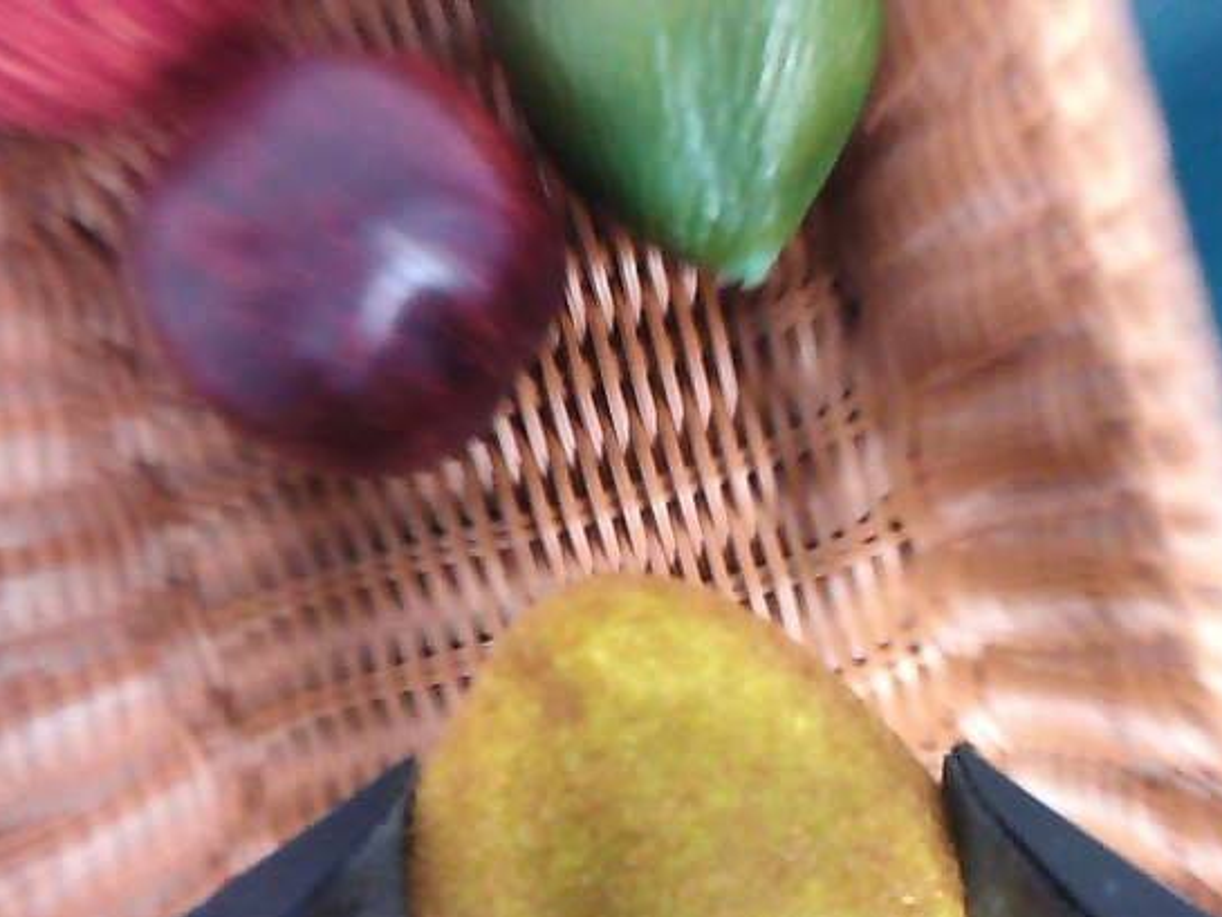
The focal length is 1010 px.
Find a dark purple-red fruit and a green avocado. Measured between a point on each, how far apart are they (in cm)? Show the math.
Dark purple-red fruit: at (350, 252), depth: about 12.9 cm
Green avocado: at (700, 117), depth: about 13.8 cm
Offset in the image plane: about 4.9 cm
Depth offset = 13.8 - 12.9 = 0.9 cm
Total distance = sqrt(offset in the image plane^2 + depth offset^2) = sqrt(4.9^2 + 0.9^2) = 5.0 cm
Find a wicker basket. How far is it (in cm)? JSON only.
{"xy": [949, 449], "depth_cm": 16.8}
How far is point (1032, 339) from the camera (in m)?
0.143
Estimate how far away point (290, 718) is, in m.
0.192
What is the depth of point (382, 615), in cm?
19.1
